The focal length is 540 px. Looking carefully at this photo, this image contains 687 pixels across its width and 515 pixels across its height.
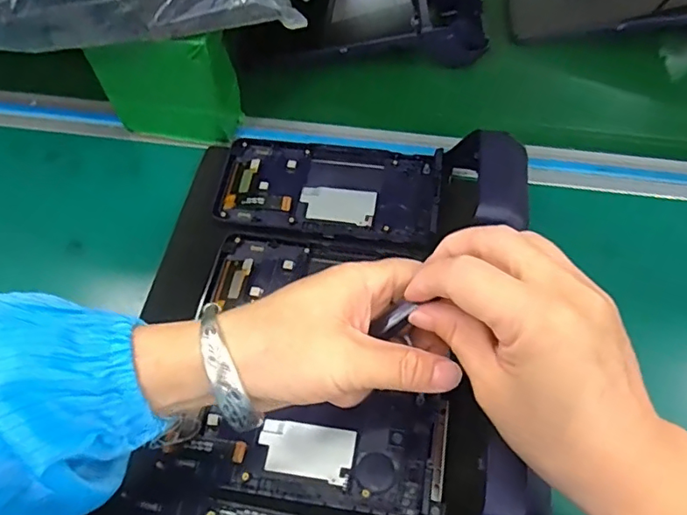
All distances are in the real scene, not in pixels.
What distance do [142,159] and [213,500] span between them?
0.283 metres

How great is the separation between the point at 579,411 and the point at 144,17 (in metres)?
0.326

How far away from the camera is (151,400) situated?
0.756ft

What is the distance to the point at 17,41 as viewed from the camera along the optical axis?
0.334 m

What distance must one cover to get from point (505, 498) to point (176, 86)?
0.349 metres

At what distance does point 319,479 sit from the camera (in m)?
0.308

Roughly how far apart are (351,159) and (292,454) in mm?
226

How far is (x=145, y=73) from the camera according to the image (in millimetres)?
397

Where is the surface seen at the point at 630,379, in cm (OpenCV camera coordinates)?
(11.2, 4.7, 20.4)

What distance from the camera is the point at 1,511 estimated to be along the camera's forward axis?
0.230 m

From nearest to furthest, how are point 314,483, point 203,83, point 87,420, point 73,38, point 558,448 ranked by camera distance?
point 558,448
point 87,420
point 314,483
point 73,38
point 203,83

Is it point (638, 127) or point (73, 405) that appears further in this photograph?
point (638, 127)

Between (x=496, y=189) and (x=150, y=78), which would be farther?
(x=150, y=78)

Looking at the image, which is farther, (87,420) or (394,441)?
(394,441)

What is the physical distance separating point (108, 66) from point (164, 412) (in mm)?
273

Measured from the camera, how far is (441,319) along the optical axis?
0.809ft

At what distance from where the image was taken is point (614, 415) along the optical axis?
19.4 cm

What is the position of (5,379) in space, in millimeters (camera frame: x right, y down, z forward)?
(-122, 45, 202)

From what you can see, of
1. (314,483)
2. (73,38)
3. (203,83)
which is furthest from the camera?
(203,83)

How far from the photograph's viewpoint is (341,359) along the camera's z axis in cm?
23.1

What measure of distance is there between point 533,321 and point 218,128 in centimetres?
32.8

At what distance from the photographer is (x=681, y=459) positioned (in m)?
0.197

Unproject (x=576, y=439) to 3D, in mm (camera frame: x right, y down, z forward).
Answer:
(86, 67, 194)
